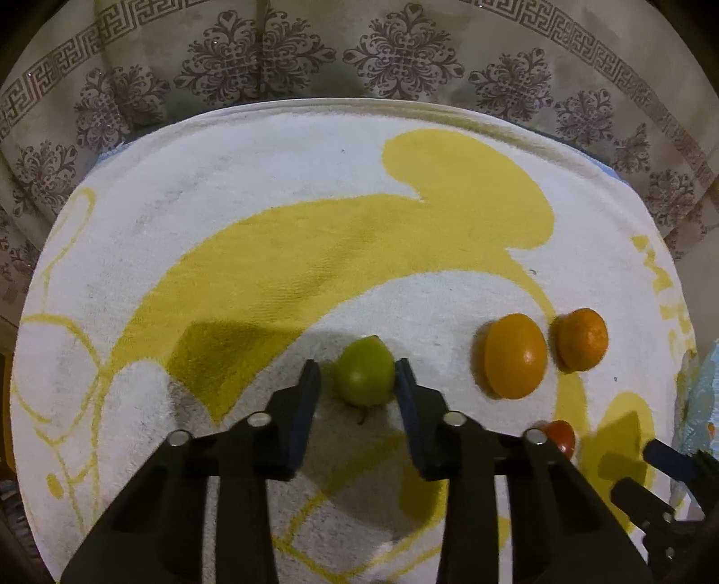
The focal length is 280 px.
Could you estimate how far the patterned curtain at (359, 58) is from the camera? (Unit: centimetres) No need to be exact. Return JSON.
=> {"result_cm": 21}
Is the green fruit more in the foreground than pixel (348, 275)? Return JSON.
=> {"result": true}
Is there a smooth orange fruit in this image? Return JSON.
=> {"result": true}
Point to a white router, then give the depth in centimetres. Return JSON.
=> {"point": null, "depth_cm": null}
